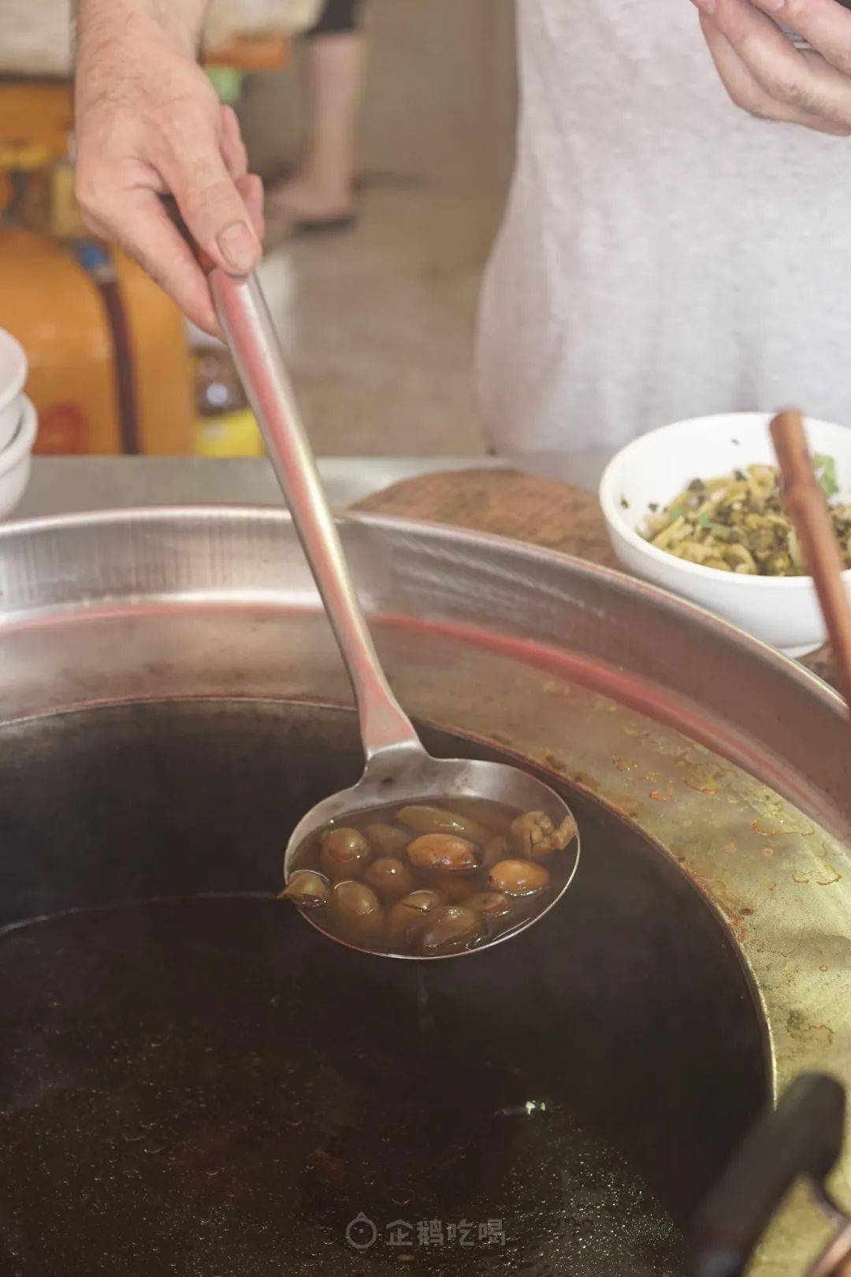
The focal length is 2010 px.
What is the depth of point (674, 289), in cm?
112.8
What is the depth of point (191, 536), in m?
0.922
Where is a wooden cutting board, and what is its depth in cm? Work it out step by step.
Pixel: (521, 516)
Opposite edges: (375, 493), (830, 658)
Size in the image = √((830 − 375)² + (658 − 493)²) = 484 px
Real size ≈ 24.7 cm
Depth = focal length × real size ÷ size in the image = 2010 × 24.7 ÷ 484 = 102.6 cm
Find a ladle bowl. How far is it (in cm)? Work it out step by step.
Pixel: (435, 788)
Opposite edges: (315, 806), (570, 816)
Size in the image = √((570 − 315)² + (816 − 806)²) = 255 px
Real size ≈ 10.7 cm
Depth = focal length × real size ÷ size in the image = 2010 × 10.7 ÷ 255 = 84.3 cm
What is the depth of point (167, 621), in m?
0.909
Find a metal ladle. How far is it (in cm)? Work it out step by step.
Pixel: (347, 621)
Opposite edges: (214, 269), (490, 943)
Size in the image = √((490 − 214)² + (943 − 269)²) = 728 px
Real size ≈ 30.3 cm
Depth = focal length × real size ÷ size in the image = 2010 × 30.3 ÷ 728 = 83.7 cm
